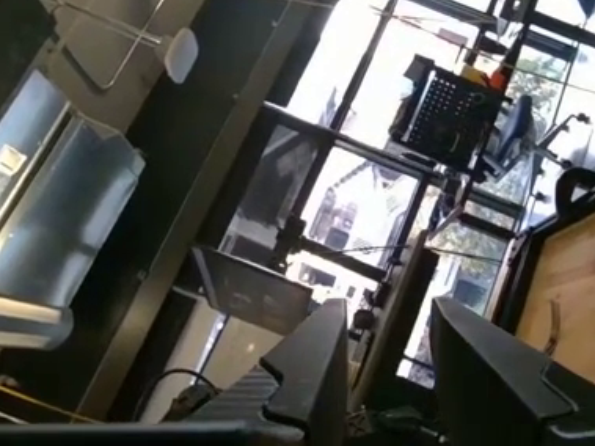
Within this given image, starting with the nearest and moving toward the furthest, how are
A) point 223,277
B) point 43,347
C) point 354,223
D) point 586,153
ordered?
point 223,277 → point 43,347 → point 586,153 → point 354,223

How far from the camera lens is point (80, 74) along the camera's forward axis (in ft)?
10.68

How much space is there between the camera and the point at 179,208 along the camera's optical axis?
3.81m

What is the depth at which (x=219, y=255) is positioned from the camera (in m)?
1.36

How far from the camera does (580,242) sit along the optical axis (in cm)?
64.4

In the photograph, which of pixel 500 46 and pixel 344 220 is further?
pixel 344 220

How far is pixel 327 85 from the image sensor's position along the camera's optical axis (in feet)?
13.85

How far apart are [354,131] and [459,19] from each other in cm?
135.5

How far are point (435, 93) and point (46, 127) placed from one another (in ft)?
6.55

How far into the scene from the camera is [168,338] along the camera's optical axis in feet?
12.50

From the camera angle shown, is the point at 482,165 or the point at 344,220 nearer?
the point at 482,165

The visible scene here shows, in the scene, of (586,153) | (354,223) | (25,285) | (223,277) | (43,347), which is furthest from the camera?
(354,223)

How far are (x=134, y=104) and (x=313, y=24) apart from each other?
158.9cm

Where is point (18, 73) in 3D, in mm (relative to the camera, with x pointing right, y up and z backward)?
(-1183, 637, -2286)

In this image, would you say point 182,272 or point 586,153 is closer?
point 586,153

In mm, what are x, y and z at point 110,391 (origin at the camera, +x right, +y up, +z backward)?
(-1256, -1144, -3558)

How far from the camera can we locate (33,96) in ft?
8.34

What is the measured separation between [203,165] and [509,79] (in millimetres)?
2223

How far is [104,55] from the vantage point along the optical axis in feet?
11.22

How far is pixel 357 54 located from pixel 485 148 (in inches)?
79.84

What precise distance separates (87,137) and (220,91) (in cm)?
133.2

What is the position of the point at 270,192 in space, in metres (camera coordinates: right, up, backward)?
(-0.197, 0.236, -4.008)

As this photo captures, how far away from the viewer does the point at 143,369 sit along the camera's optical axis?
3760 millimetres
